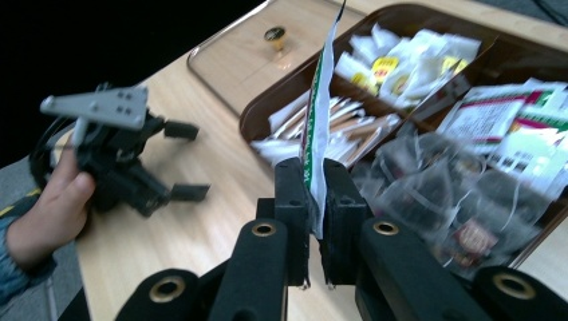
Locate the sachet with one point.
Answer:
(319, 113)

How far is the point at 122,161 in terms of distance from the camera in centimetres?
29.0

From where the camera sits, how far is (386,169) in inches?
9.54

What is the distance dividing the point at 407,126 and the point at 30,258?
410 millimetres

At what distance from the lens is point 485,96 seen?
0.278m

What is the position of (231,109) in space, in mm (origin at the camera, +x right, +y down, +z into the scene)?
(-73, -71, 404)

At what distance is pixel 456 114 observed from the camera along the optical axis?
0.914 ft

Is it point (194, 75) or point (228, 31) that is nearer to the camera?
point (194, 75)

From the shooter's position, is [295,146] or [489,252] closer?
[489,252]

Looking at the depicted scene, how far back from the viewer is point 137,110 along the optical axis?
0.271 m

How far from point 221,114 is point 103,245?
21.5 centimetres

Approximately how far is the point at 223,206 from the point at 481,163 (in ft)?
0.808

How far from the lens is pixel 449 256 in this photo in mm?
200

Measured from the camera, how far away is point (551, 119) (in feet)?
0.753

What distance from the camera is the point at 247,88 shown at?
41.6 cm

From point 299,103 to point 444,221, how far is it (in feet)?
0.583

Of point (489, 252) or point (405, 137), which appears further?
point (405, 137)

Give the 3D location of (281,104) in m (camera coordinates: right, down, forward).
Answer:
(-0.002, -0.061, 0.322)
